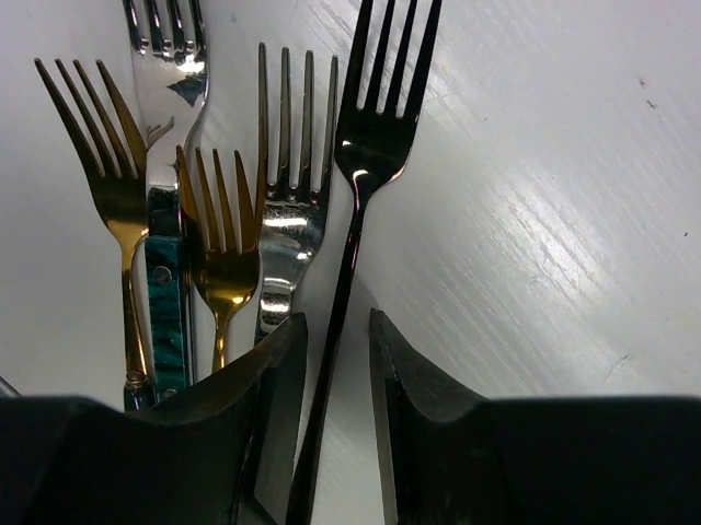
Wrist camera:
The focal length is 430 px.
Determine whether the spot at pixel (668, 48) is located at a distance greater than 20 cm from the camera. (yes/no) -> no
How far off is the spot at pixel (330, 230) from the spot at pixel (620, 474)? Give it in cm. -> 11.6
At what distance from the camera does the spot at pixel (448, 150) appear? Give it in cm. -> 13.1
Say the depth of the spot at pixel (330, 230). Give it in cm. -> 14.0
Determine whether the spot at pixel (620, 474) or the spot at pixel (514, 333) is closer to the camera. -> spot at pixel (620, 474)
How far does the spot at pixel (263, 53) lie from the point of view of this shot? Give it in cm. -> 12.6
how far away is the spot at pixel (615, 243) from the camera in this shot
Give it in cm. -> 13.4
